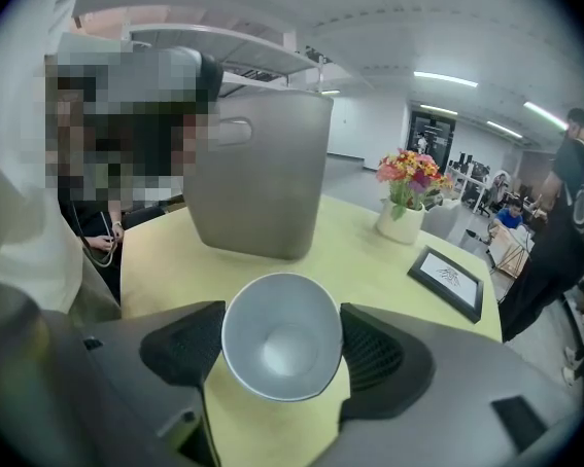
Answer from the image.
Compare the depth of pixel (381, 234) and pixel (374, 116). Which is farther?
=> pixel (374, 116)
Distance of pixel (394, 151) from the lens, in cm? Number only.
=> 435
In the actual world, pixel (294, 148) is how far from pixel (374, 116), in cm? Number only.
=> 622
